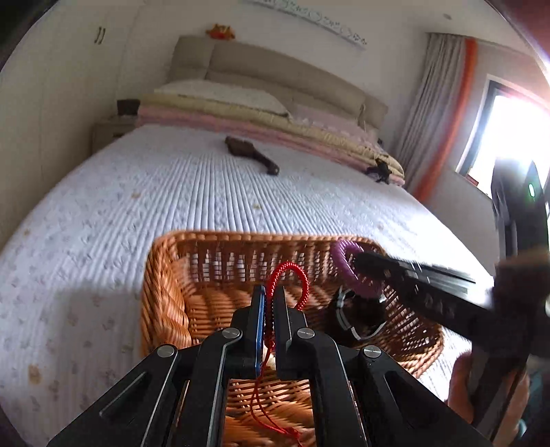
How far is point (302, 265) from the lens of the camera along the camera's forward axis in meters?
0.243

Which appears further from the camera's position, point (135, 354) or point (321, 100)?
point (321, 100)

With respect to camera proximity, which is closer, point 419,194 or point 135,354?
point 135,354

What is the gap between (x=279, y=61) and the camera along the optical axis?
46.52 inches

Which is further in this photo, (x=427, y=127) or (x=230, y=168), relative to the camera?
(x=427, y=127)

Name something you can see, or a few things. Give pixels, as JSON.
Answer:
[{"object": "red braided cord bracelet", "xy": [292, 275]}]

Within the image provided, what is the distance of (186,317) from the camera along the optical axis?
0.169m

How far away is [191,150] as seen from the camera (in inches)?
22.58

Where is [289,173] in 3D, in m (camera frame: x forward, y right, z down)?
(0.649, 0.062, -0.197)

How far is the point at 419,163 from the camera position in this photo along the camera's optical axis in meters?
1.660

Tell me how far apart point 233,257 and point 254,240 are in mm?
27

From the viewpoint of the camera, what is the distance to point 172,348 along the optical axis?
2.54 inches

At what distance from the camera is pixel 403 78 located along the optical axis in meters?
1.428

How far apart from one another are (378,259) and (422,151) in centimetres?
222.8

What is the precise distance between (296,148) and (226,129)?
1.220 feet

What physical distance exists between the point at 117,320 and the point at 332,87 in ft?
6.213

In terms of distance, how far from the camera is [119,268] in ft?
0.639

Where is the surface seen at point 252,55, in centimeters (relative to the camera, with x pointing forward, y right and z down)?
(112.0, -13.1, -129.4)
